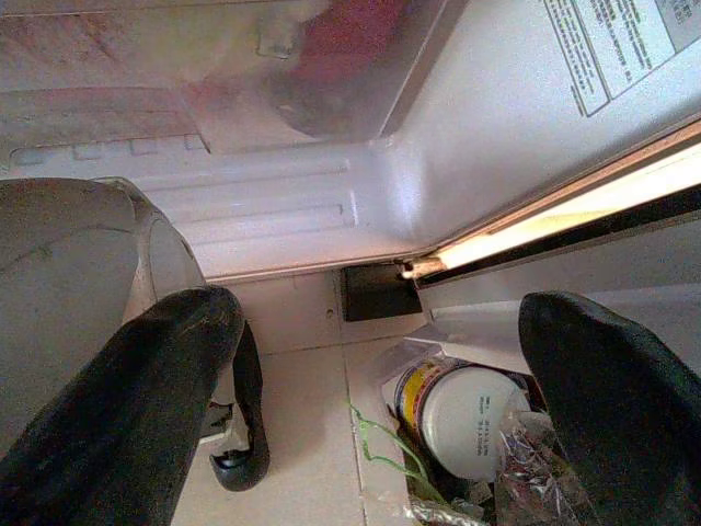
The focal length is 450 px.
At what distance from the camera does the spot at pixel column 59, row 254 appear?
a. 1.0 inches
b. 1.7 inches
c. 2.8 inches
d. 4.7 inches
d
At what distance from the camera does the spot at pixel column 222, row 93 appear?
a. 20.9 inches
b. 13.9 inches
b
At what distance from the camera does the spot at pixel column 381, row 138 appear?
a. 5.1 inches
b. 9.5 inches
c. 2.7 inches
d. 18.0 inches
d
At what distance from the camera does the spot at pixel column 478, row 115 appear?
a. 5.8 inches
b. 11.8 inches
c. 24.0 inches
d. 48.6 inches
b
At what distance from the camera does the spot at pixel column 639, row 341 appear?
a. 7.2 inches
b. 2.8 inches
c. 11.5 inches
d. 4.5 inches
b
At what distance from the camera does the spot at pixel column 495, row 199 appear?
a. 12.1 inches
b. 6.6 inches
a
